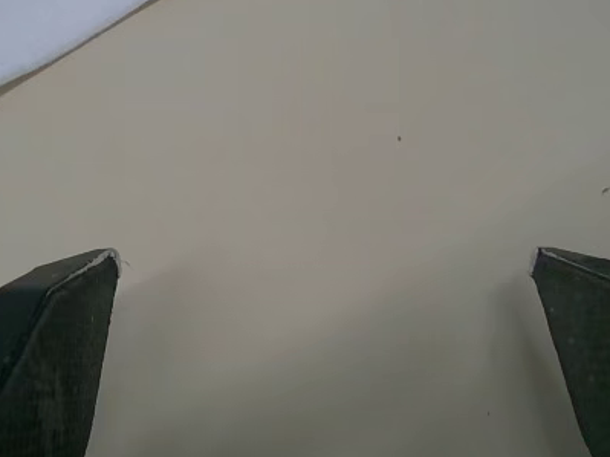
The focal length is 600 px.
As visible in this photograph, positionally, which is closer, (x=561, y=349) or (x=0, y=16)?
(x=561, y=349)

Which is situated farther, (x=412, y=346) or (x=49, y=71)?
(x=49, y=71)

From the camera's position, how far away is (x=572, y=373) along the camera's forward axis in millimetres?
91

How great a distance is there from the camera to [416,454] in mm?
100

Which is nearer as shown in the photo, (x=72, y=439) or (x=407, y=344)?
(x=72, y=439)

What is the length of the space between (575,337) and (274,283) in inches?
2.11

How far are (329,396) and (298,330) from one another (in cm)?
1.3

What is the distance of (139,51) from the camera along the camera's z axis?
166mm

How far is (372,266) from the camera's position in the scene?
12.0 centimetres

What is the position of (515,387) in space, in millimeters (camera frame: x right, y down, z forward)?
(36, 27, 105)

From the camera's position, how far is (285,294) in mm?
117

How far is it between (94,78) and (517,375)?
12.8 centimetres

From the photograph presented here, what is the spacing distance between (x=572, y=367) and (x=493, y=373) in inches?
0.69

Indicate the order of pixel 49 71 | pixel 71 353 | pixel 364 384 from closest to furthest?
pixel 71 353
pixel 364 384
pixel 49 71

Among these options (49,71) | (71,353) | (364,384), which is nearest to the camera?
(71,353)

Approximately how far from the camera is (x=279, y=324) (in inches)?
4.47

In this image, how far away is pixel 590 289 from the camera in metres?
0.086

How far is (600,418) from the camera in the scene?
83 millimetres

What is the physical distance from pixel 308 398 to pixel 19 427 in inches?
2.15

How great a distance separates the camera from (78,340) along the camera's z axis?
0.080 meters

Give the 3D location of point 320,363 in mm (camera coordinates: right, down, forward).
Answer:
(3, 24, 110)

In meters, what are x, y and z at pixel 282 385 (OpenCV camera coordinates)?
(-0.004, 0.028, 0.107)
